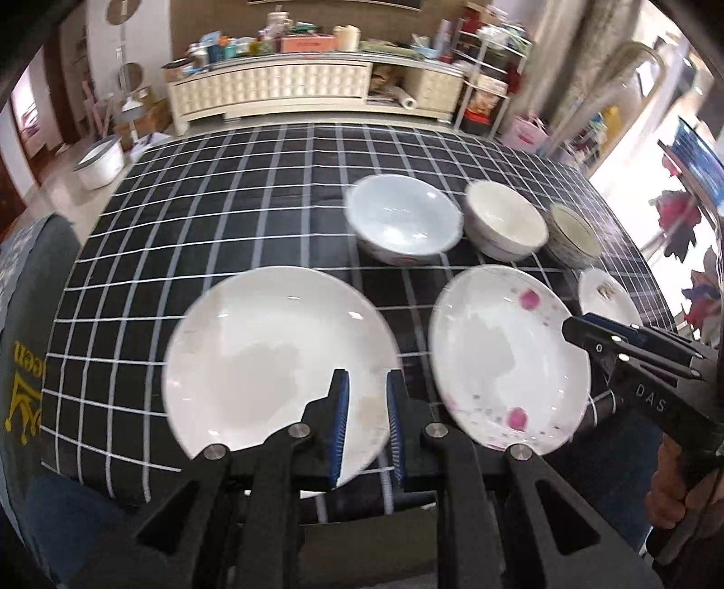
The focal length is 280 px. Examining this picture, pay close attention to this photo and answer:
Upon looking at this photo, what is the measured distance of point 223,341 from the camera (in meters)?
0.20

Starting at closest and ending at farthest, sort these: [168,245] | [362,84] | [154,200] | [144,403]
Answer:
[144,403] < [168,245] < [154,200] < [362,84]

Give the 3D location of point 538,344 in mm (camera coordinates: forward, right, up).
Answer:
(253, 184, -44)

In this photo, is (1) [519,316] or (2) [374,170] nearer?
(1) [519,316]

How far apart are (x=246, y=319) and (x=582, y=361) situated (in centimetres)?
32.8

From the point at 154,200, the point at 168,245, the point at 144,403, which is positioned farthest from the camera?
the point at 154,200

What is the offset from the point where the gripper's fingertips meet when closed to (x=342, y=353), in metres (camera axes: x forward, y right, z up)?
(0.088, -0.018, -0.005)

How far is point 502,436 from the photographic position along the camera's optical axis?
0.636 feet

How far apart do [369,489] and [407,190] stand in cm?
28.9

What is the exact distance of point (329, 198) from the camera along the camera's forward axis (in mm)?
328

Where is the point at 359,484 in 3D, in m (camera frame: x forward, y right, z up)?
(0.176, -0.005, -0.135)

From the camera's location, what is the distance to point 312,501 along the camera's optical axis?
0.16 m

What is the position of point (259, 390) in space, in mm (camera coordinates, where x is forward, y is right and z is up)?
(197, -83, -68)

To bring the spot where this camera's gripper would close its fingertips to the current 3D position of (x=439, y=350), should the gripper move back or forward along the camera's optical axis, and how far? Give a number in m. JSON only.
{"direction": "forward", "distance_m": 0.084}

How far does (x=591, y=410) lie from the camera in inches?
8.80

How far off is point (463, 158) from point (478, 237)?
262 millimetres

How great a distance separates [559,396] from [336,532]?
0.780ft

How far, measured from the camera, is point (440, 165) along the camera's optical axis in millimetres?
413

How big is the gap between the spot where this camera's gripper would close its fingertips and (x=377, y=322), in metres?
0.09

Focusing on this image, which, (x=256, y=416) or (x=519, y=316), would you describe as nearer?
(x=256, y=416)

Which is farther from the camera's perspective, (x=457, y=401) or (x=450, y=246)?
(x=450, y=246)

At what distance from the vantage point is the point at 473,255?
31.3 cm

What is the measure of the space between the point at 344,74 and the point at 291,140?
123.5 centimetres

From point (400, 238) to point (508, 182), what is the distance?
0.31 meters

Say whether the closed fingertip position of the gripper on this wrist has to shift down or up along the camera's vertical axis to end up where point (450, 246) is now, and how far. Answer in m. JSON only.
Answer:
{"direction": "up", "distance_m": 0.086}

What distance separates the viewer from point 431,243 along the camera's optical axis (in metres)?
0.27

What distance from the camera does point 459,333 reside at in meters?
0.24
